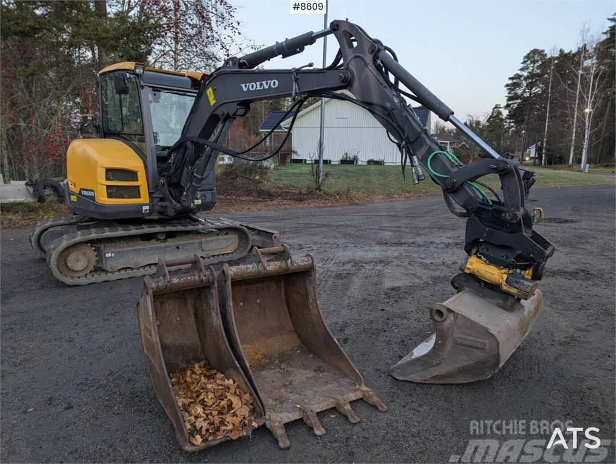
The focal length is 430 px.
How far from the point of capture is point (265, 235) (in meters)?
6.70

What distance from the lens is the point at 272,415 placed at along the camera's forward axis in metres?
2.62

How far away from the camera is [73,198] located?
571 cm

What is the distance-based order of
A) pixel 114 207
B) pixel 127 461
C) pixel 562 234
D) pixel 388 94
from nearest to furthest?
1. pixel 127 461
2. pixel 388 94
3. pixel 114 207
4. pixel 562 234

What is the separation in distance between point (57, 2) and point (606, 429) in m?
14.1

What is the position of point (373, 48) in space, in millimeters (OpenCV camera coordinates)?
(522, -1468, 3406)

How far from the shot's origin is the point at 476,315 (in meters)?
2.86

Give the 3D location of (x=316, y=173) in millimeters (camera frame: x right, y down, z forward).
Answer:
(291, -2114, 15266)

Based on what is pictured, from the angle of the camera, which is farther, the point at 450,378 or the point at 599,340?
the point at 599,340

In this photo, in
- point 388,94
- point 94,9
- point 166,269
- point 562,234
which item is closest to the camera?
point 166,269

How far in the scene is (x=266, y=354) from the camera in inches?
131

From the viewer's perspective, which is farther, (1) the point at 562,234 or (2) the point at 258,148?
(2) the point at 258,148

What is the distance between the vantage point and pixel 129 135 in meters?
5.71

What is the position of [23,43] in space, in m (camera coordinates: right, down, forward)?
(-7.61, -5.04, 11.37)

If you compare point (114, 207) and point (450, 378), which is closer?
point (450, 378)

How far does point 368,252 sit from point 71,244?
4.25 meters

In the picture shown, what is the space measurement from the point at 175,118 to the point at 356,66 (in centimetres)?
316

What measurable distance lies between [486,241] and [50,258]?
4.77 meters

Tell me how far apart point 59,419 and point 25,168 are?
38.2 ft

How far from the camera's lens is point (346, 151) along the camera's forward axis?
1318 inches

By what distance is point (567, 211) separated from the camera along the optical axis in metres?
12.3

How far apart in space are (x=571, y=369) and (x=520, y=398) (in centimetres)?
75

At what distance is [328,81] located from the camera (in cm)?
373
